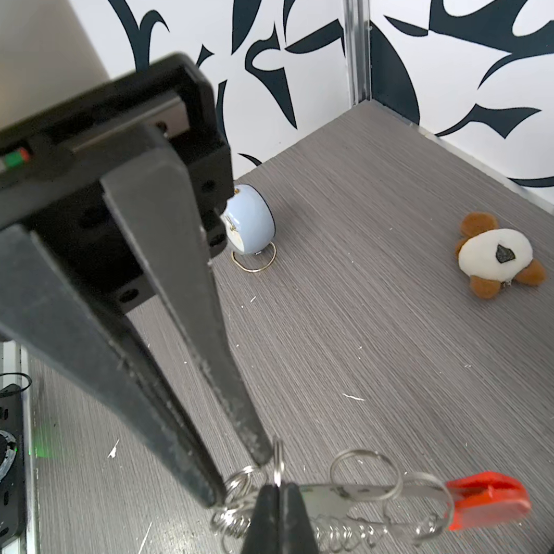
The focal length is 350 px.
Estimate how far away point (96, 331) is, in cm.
8.3
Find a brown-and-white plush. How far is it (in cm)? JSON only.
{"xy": [494, 252], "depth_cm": 39.3}
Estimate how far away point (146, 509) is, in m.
0.38
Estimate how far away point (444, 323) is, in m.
0.40
